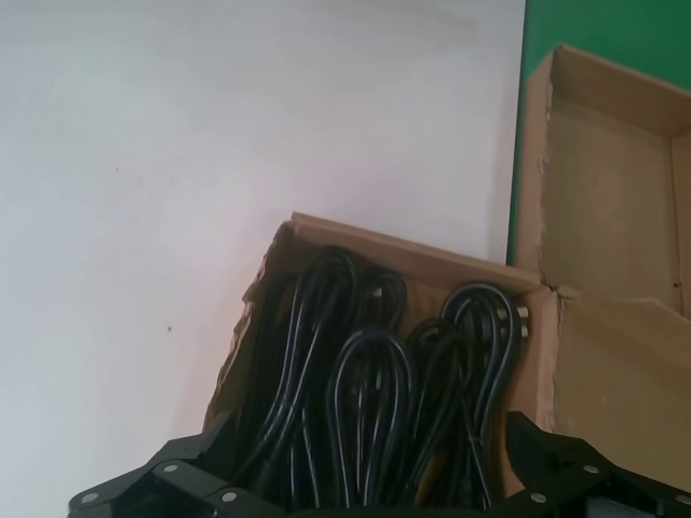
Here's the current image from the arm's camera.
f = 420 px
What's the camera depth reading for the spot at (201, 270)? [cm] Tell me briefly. Looks like 29.0 centimeters.
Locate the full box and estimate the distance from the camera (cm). (432, 325), 28.7 centimeters
